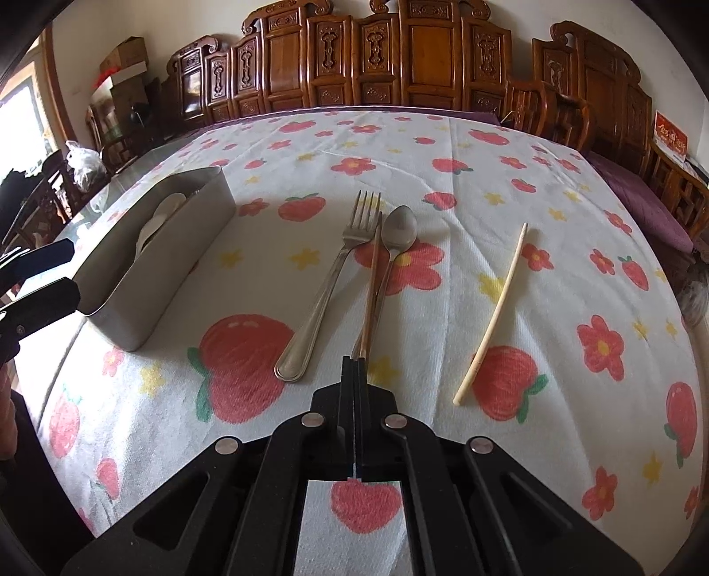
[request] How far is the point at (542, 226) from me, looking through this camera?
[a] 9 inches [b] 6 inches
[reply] a
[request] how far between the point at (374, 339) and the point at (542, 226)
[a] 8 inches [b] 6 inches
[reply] a
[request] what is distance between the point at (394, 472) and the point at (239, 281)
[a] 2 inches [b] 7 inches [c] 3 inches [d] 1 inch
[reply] b
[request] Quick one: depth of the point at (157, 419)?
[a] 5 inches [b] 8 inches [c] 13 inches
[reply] a
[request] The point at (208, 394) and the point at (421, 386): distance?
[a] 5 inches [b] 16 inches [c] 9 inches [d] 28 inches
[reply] a
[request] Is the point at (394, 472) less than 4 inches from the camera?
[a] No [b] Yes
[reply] b
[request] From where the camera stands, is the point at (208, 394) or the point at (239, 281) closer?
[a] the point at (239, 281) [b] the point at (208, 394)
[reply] b
